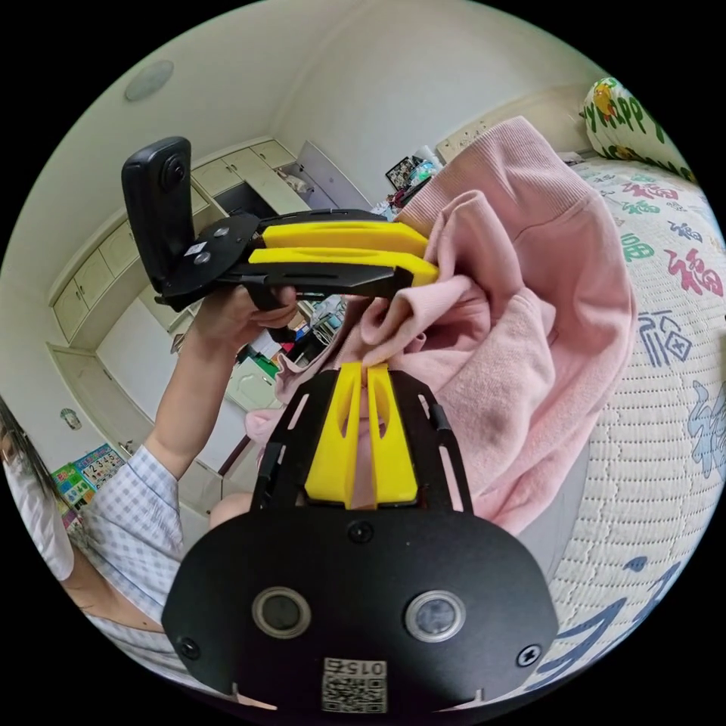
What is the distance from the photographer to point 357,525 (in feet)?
0.152

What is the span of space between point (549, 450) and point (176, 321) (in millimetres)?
2811

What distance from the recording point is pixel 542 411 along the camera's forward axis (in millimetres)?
112

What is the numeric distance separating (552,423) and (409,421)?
4.19 inches

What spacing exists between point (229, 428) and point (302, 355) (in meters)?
1.280

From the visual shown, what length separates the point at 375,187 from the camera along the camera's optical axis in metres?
1.847

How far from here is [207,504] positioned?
4.694 ft

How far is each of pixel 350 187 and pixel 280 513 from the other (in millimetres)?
2884

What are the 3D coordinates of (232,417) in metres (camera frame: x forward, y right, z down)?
(2.261, -1.598, 0.600)

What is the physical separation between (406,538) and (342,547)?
16mm

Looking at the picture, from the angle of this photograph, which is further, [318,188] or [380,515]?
[318,188]

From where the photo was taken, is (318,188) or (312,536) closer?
(312,536)

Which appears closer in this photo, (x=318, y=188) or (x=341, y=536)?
(x=341, y=536)

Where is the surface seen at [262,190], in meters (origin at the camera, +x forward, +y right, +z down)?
(1.710, -1.120, -1.947)

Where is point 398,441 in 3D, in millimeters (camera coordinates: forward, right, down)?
(75, 12, 27)

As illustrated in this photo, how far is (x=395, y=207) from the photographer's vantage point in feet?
5.288

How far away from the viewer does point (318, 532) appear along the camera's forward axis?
0.144ft

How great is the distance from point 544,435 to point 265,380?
209.8 cm

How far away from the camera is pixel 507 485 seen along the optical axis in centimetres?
10.0

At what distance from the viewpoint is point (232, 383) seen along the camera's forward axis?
5.705 feet

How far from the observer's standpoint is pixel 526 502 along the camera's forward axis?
0.084m
